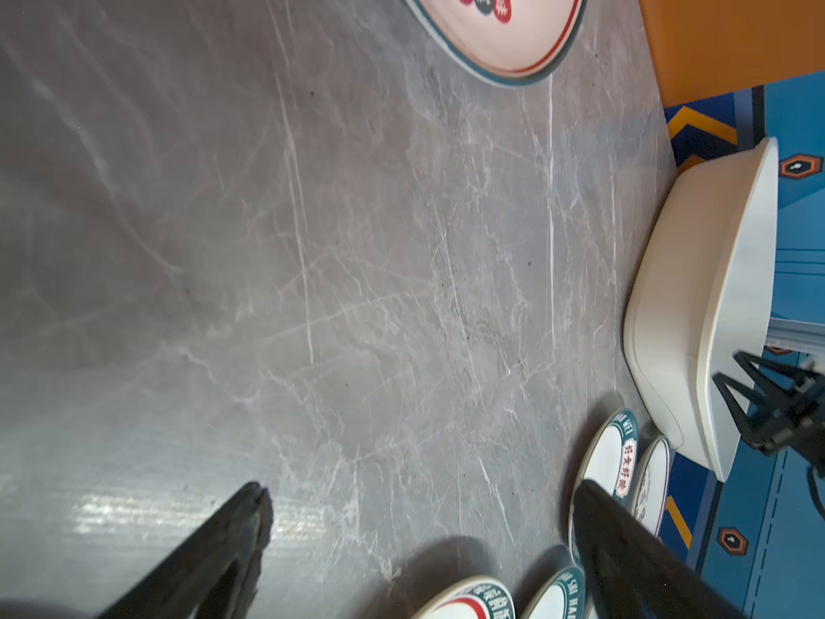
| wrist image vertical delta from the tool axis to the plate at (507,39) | 13 cm up |
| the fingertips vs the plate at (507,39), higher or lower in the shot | lower |
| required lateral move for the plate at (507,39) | right |
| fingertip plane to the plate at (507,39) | 20 cm |
